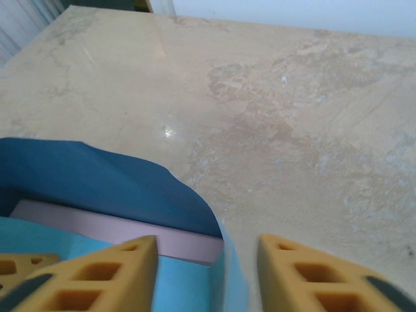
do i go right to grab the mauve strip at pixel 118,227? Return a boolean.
false

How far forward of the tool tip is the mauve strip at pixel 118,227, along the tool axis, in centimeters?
4.6 centimeters

